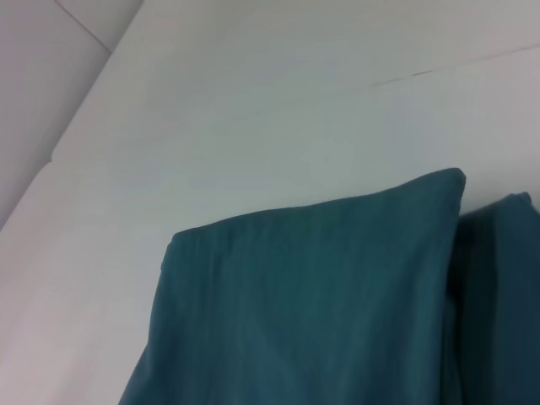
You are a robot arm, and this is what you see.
Comparing how far point (x=526, y=233) and point (x=396, y=78) are from the camera, the farther is point (x=396, y=78).
Comparing how far point (x=261, y=193) and point (x=508, y=23) are from the camera, the farther is point (x=261, y=193).
Comparing how far point (x=466, y=142) and point (x=400, y=93) are from the camera, the farther is point (x=400, y=93).
